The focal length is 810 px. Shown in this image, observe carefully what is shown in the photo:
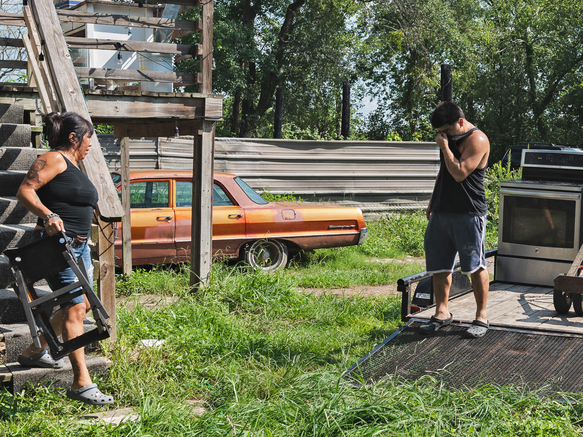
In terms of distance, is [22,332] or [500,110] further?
[500,110]

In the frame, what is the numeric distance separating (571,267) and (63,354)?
154 inches

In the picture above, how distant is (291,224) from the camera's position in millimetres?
10961

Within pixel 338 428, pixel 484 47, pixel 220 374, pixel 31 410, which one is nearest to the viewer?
pixel 338 428

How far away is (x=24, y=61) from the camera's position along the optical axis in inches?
350

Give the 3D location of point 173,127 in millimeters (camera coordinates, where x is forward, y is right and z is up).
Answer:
(9203, -1334, 1025)

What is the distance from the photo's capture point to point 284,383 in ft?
18.7

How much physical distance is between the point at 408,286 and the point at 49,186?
295cm

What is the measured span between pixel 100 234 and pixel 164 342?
4.09 feet

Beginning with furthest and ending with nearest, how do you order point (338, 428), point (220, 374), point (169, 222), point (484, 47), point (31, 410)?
1. point (484, 47)
2. point (169, 222)
3. point (220, 374)
4. point (31, 410)
5. point (338, 428)

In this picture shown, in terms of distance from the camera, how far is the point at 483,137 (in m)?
6.00

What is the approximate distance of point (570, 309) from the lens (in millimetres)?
6672

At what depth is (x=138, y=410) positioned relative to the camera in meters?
4.99

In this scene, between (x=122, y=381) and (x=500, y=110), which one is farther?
(x=500, y=110)

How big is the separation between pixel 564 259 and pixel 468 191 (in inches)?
73.3

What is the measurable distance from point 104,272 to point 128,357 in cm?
69

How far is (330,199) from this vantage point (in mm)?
14872

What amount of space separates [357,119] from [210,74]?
1042 inches

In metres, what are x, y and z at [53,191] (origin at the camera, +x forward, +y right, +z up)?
(5.08, -1.48, 0.17)

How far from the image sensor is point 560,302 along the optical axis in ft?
21.3

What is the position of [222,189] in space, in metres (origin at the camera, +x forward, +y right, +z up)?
(10.72, -0.91, 0.38)

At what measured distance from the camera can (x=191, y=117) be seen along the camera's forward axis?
8.77 m
